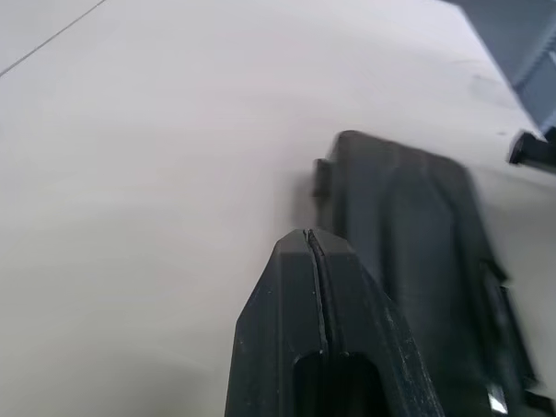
Along the camera's viewing axis, the spot at pixel (467, 238) is 6.4 in out.
The spot at pixel (424, 157) sits 7.5 in from the camera.
Depth-wise, the spot at pixel (65, 29) exceeds the spot at pixel (445, 162) by 1.4 in.
